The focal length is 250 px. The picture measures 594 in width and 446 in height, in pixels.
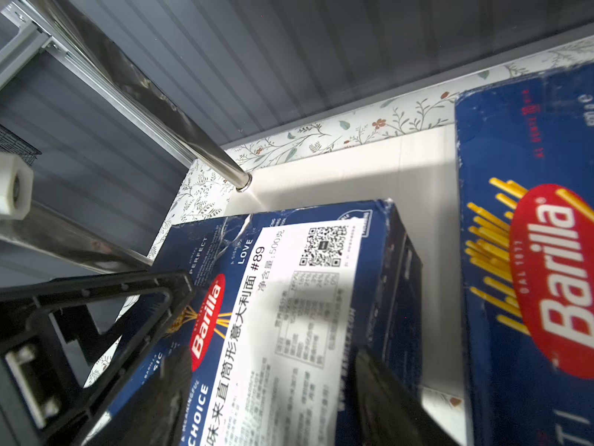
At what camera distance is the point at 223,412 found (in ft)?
0.31

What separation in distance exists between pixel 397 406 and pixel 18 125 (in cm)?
68.6

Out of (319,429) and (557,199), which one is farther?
(557,199)

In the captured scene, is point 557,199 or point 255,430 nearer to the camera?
point 255,430

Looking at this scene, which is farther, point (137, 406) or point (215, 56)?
point (215, 56)

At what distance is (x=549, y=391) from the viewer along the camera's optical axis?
111 millimetres

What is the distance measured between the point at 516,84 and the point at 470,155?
5.6 centimetres

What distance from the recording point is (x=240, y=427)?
87 millimetres

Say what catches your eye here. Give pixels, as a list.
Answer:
- wide box [276,289]

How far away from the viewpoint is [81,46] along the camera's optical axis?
0.21 m

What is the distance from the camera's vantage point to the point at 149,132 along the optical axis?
2.019 ft

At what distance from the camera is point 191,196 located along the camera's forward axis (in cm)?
57.2

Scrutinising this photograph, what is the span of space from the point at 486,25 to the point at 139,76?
0.41 metres

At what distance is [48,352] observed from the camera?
0.09 meters

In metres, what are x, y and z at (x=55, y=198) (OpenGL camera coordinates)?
(-0.493, 0.047, -0.461)

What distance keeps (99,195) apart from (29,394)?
1.906 ft

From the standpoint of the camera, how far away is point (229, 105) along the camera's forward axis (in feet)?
1.74

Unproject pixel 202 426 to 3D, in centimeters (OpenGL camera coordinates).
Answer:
(-3.7, -7.4, -9.6)
